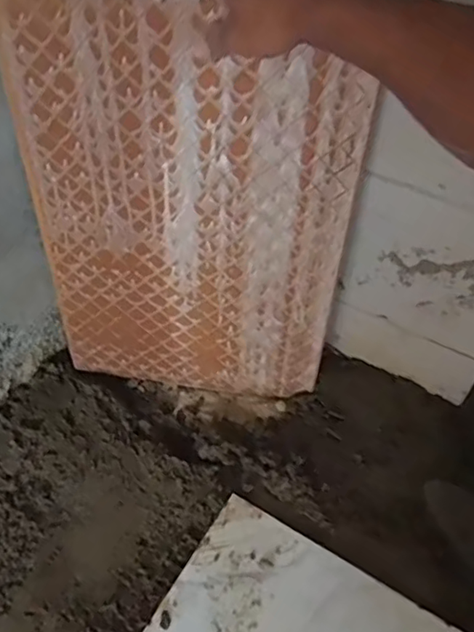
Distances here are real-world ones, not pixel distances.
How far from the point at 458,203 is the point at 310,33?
0.775 feet

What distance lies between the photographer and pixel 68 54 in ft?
1.604

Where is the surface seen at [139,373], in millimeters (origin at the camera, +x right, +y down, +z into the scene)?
(-138, 81, 786)

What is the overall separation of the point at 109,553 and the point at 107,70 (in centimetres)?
50.8

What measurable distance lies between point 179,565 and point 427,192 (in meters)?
0.472

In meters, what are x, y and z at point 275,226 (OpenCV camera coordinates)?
(0.040, -0.092, 0.579)

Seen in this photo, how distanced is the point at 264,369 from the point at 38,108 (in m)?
0.408

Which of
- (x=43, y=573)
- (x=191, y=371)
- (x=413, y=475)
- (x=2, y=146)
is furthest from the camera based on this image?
(x=191, y=371)

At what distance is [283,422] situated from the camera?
29.16 inches

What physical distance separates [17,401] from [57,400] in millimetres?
56

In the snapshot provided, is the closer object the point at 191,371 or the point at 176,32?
the point at 176,32

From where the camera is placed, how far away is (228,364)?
2.450 ft

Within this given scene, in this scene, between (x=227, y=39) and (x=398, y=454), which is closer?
(x=227, y=39)

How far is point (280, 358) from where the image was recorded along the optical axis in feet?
2.356

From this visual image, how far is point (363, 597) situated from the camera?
59.1cm

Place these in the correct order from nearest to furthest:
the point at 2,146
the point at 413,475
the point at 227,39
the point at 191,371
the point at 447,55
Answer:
the point at 447,55
the point at 227,39
the point at 2,146
the point at 413,475
the point at 191,371

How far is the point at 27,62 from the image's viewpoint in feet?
1.636

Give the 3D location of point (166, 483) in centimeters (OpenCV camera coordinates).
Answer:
(-8.6, 20.5, 67.9)

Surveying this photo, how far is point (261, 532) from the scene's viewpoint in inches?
24.82

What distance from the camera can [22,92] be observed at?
0.517 m

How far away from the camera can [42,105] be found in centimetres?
52.5

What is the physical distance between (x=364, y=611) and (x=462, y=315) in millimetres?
333

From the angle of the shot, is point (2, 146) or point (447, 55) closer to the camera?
point (447, 55)
